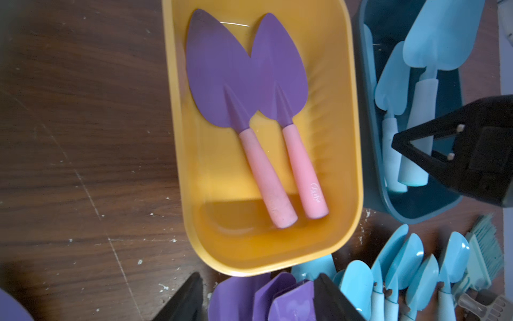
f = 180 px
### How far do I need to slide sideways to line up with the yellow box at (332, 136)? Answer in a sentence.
The lateral move that lines the hand up with the yellow box at (332, 136) is 85 mm to the right.

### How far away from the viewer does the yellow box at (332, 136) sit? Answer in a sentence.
The camera is separated from the yellow box at (332, 136) by 201 mm.

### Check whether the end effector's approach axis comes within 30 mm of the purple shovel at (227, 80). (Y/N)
N.

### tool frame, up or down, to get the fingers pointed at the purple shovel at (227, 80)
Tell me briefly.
You'd move up.

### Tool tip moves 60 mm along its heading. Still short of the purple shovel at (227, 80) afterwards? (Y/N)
Y.

